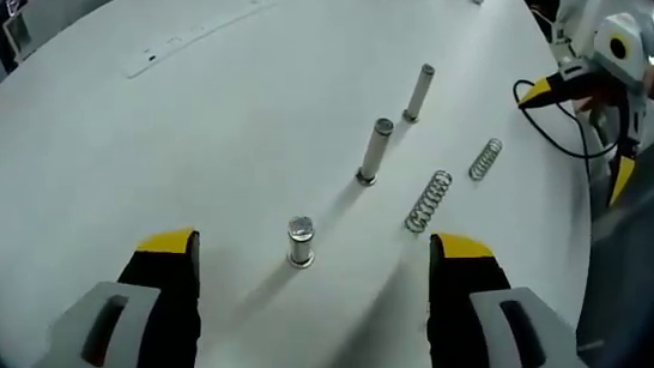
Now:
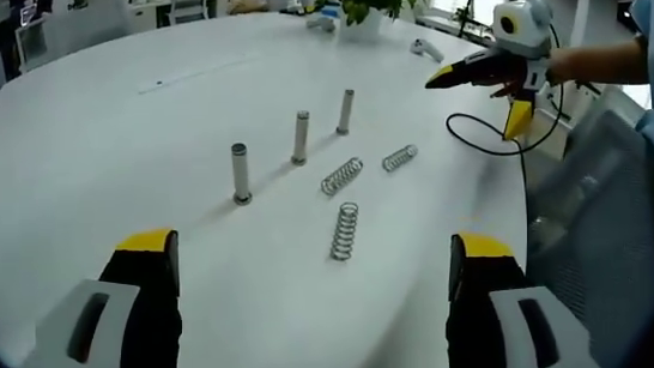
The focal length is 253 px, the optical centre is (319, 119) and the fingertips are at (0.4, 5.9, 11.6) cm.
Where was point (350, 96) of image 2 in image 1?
[428, 76]
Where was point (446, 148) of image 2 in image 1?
[524, 131]
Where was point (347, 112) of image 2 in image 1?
[422, 95]
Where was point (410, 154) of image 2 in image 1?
[494, 150]
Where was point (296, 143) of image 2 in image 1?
[368, 158]
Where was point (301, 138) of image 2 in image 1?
[376, 154]
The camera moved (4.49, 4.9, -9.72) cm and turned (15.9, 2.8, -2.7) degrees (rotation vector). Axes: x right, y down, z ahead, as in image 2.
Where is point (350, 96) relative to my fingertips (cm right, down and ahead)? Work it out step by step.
Same point in image 1: (428, 76)
Lens distortion: too large to triangulate
Depth by eye ≈ 29.7 cm
Right of the camera = (x - centre x) · depth / focal length = (350 - 319) · 29.7 / 253 = 3.6 cm
Down from the camera = (y - centre y) · depth / focal length = (96 - 119) · 29.7 / 253 = -2.7 cm
Offset = (right, down, depth) - fingertips = (3.6, -2.7, 29.7) - (0.4, 5.9, 11.6) = (3.2, -8.6, 18.1) cm
If I closed now, would that point be between the fingertips? no
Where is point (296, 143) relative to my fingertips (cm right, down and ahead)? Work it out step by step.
Same point in image 1: (368, 158)
Lens distortion: small
Without the rotation = (368, 158) rotated by (-15.9, -2.8, 2.7) degrees = (355, 237)
Shift in y = 237 - 143 = 94 px
Pixels from centre = 237 - 119 = 118 px
Depth = (focal length · move down - pixels from centre · move ahead) / shift = (253 · 4.9 - 118 · (-9.72)) / 94 = (1239.7 - (-1146.96)) / 94 = 2386.66 / 94 = 25.4 cm
Right of the camera = (x - centre x) · depth / focal length = (296 - 319) · 25.4 / 253 = -2.3 cm
Down from the camera = (y - centre y) · depth / focal length = (143 - 119) · 25.4 / 253 = 2.4 cm
Offset = (right, down, depth) - fingertips = (-2.3, 2.4, 25.4) - (0.4, 5.9, 11.6) = (-2.7, -3.5, 13.8) cm
If I closed now, would that point be between the fingertips? no
